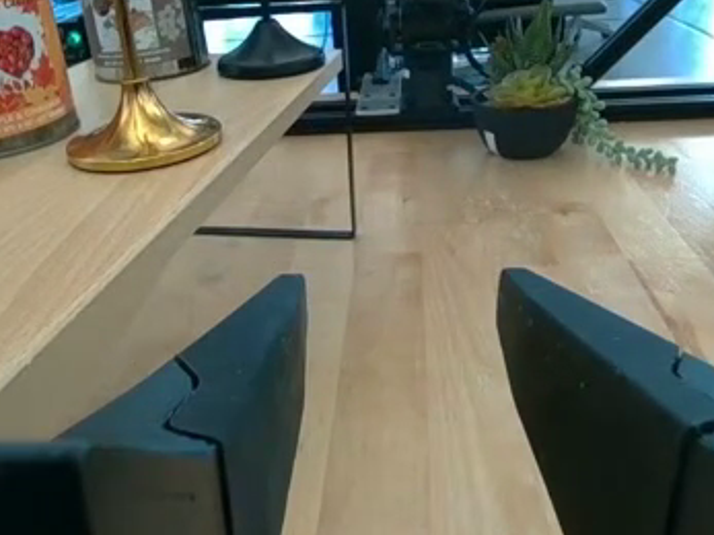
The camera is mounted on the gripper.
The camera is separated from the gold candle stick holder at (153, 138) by 27 centimetres.
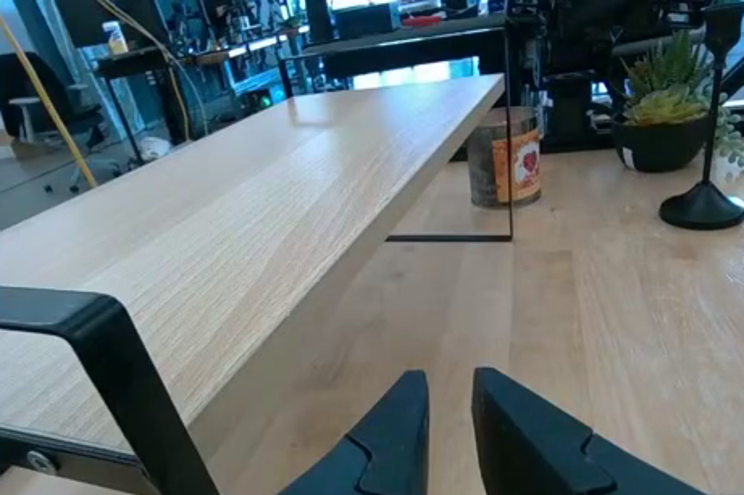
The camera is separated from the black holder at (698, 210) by 46 centimetres.
